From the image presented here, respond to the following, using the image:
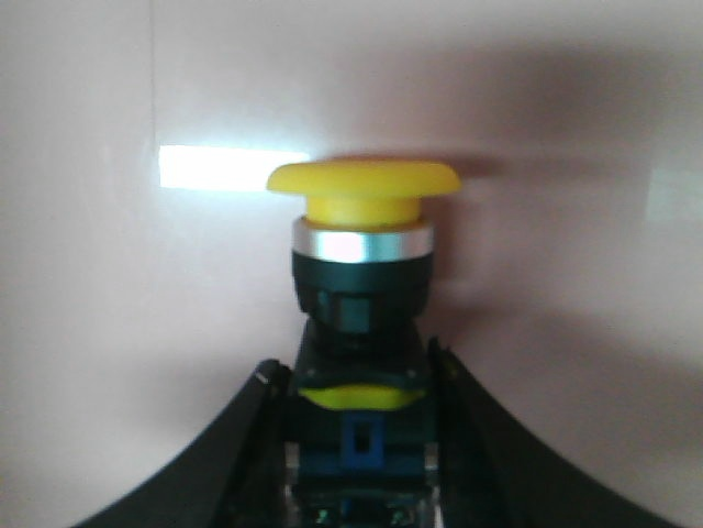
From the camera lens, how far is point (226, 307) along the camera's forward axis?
0.460ft

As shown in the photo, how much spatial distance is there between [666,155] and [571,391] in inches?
2.38

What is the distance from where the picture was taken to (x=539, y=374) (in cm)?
13.6

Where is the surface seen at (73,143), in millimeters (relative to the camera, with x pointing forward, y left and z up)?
(136, 69, 27)

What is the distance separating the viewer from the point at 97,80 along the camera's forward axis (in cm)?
13.3

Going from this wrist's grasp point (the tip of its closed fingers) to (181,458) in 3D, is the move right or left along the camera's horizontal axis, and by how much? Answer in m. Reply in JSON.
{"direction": "left", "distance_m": 0.027}

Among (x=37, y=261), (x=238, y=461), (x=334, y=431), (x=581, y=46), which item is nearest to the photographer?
(x=238, y=461)

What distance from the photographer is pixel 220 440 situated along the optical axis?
0.08 metres

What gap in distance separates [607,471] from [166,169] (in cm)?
13.5

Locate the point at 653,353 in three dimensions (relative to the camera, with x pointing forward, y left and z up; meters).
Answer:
(0.133, -0.074, -0.025)

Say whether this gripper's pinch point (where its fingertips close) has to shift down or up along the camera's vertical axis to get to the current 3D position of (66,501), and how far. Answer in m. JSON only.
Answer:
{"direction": "down", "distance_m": 0.039}

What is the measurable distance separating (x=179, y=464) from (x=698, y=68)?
13.1 cm

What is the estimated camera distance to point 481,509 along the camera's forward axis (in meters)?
0.06

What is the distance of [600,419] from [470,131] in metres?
0.08

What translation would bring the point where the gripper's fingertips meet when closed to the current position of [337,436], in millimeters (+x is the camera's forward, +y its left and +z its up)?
(-15, 5, -3)

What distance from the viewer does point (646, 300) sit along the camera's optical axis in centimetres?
13.1

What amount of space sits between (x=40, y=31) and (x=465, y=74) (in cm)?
10.2

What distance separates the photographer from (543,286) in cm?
13.3

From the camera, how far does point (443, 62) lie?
125mm

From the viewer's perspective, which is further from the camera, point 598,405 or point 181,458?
point 598,405

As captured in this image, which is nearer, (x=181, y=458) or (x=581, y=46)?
(x=181, y=458)

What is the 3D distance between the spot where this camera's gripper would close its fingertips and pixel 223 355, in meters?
0.04

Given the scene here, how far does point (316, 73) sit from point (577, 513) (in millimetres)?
103

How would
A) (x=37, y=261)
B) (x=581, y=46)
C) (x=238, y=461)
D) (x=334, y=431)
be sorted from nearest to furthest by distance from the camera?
1. (x=238, y=461)
2. (x=334, y=431)
3. (x=581, y=46)
4. (x=37, y=261)

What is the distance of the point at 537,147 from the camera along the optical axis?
0.13 meters

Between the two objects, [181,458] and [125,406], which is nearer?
[181,458]

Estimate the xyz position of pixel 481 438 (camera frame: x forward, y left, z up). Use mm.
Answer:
(80, -20, -27)
